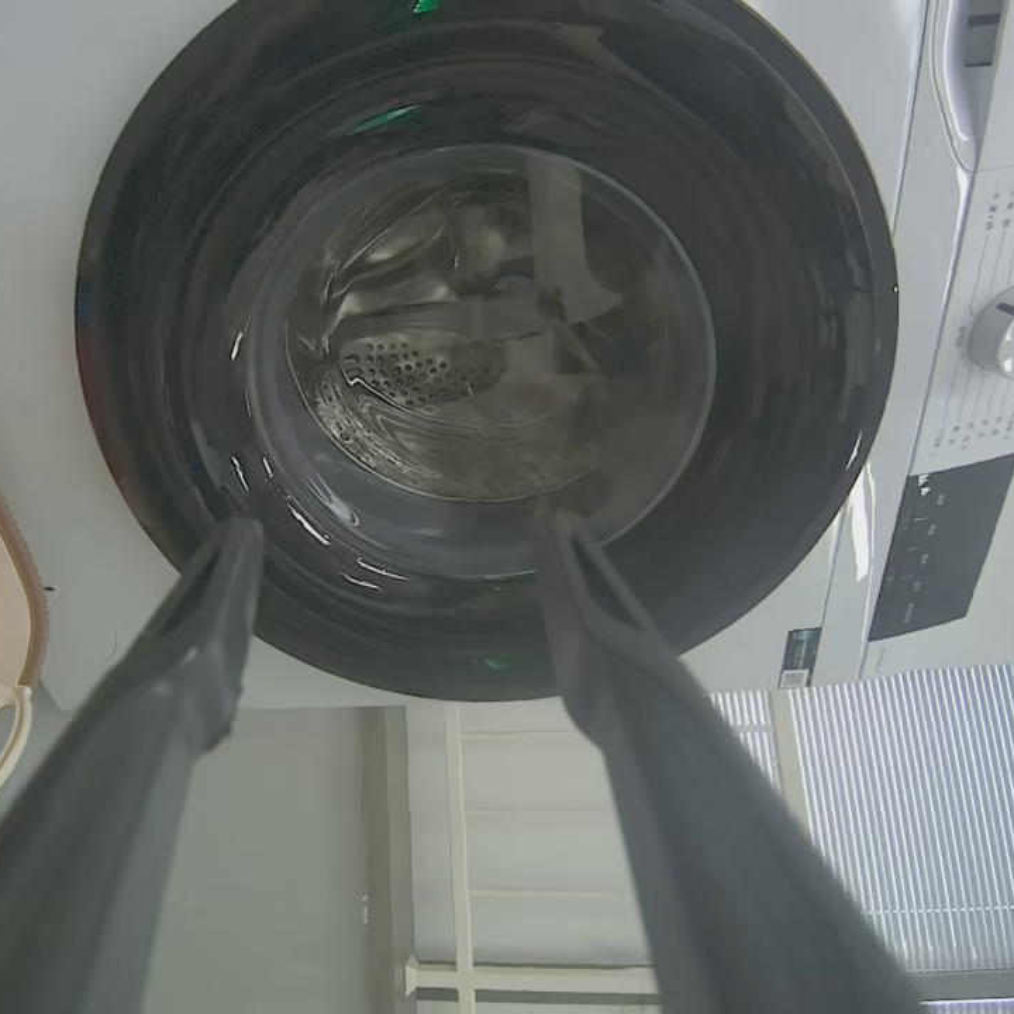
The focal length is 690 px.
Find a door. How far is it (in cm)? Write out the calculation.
Position in the image: (799, 354)
Endpoints: (78, 350), (894, 350)
Span in the image = 894 − 78 = 816 px
Actual span ≈ 49.3 cm
Depth = focal length × actual span / span in the image = 690 × 49.3 / 816 = 41.7 cm
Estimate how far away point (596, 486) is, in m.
0.51
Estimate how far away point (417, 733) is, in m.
2.06
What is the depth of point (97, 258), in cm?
40.6
